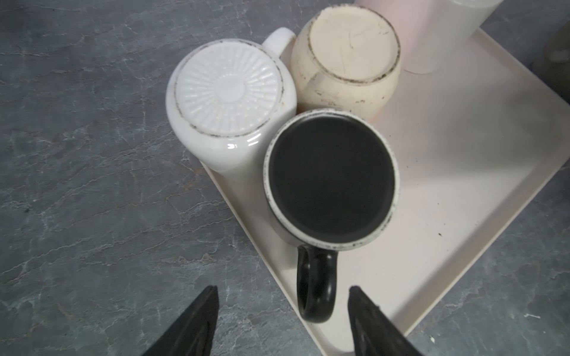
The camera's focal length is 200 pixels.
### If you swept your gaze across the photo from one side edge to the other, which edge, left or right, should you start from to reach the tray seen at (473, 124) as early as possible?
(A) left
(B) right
(B)

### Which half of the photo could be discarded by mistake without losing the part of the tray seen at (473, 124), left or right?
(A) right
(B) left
(B)

